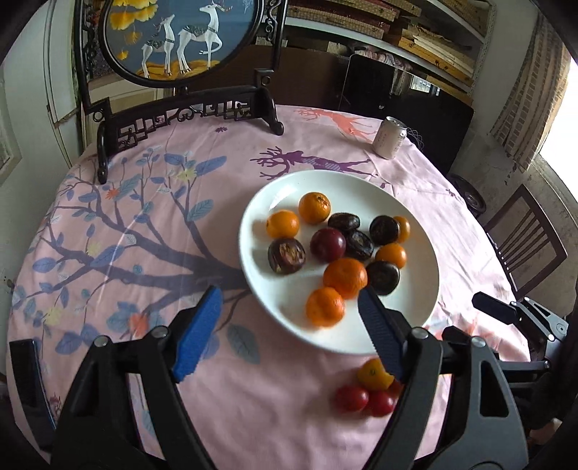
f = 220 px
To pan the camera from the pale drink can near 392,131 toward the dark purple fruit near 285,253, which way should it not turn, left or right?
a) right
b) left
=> a
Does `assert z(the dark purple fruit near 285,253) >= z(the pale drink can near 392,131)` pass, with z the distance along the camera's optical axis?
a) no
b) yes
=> a
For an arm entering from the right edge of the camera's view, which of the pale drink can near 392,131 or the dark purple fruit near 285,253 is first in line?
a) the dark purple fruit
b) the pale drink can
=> b
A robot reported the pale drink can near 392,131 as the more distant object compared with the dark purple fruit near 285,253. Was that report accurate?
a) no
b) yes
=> b
